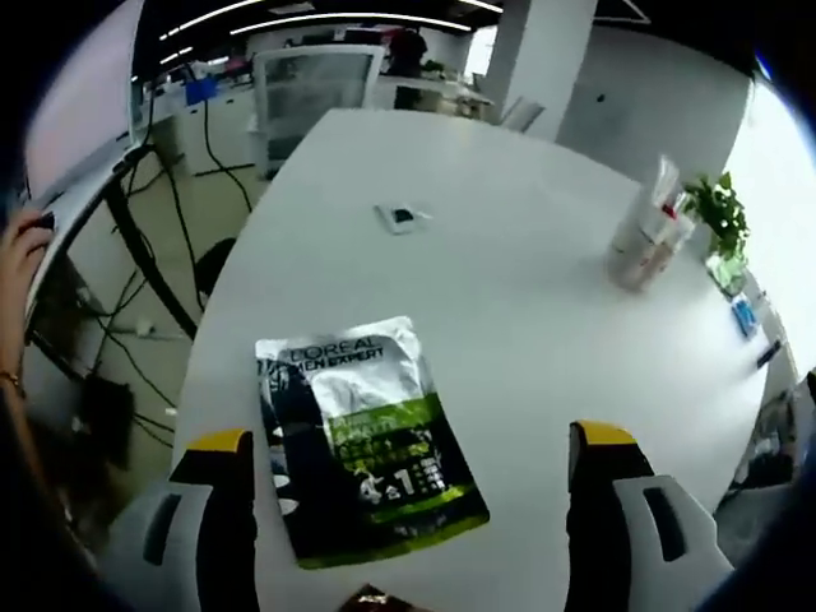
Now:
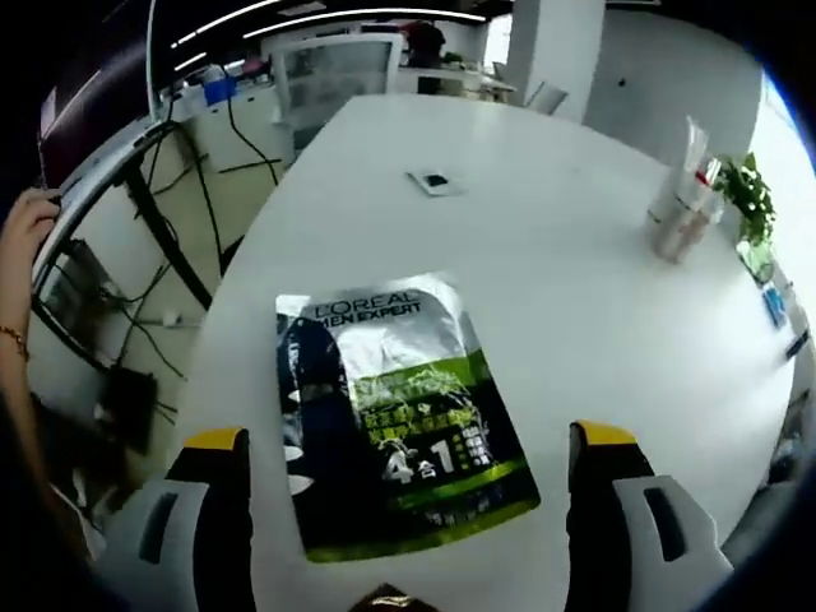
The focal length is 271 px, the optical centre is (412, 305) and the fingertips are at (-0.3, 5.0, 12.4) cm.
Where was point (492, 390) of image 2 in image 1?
[445, 426]
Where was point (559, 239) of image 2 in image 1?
[518, 276]
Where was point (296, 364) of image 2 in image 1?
[277, 403]
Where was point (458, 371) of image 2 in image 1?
[416, 411]
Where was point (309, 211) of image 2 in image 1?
[280, 247]
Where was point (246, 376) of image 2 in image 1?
[234, 412]
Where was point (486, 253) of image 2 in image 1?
[446, 294]
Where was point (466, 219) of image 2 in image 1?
[428, 259]
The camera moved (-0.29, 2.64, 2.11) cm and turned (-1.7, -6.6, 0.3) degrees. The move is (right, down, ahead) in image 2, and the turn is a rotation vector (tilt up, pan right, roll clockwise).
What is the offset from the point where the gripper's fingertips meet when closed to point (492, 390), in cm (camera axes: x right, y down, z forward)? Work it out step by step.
In image 1: (445, 426)
Lens distortion: too large to triangulate
Depth ~ 13.8 cm
Right of the camera ~ 4.4 cm
Down from the camera ~ 4.6 cm
Offset = (right, down, depth) - fingertips = (4.4, 4.6, 13.8) - (-0.3, 5.0, 12.4) = (4.7, -0.4, 1.4) cm
Between the fingers? maybe
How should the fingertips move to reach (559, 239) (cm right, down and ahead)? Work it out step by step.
In image 1: (518, 276)
Lens distortion: too large to triangulate
Depth ~ 23.1 cm
Right of the camera ~ 14.3 cm
Down from the camera ~ -6.5 cm
Offset = (right, down, depth) - fingertips = (14.3, -6.5, 23.1) - (-0.3, 5.0, 12.4) = (14.6, -11.5, 10.7) cm
Between the fingers? no
